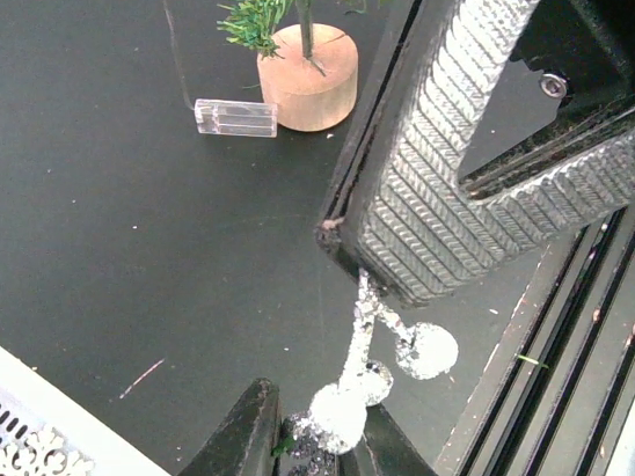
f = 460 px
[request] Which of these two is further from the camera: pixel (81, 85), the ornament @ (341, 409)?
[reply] pixel (81, 85)
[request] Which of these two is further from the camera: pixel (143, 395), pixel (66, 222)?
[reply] pixel (66, 222)
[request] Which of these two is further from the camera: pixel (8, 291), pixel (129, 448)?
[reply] pixel (8, 291)
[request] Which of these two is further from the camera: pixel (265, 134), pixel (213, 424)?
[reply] pixel (265, 134)
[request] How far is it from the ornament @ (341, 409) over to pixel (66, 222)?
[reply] 413 mm
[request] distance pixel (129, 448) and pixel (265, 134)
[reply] 304 mm
